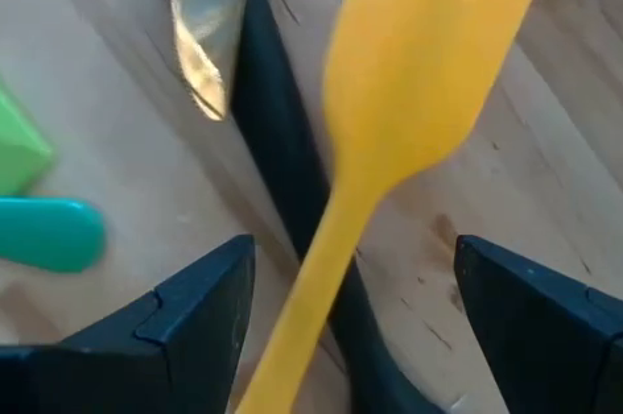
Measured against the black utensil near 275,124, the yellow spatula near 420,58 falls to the right in the image.
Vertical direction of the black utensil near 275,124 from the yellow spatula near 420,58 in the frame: down
